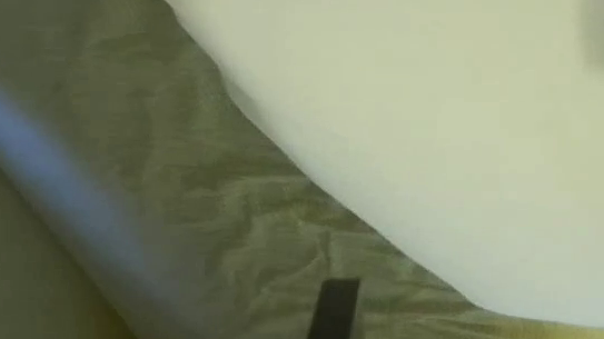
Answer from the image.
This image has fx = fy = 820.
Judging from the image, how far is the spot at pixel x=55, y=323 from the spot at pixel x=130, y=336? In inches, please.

7.2 inches

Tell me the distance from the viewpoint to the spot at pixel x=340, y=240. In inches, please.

35.0 inches

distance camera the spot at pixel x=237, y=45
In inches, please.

13.3 inches

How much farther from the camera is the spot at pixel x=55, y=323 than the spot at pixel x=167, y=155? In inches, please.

17.4 inches

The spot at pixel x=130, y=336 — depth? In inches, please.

61.4 inches

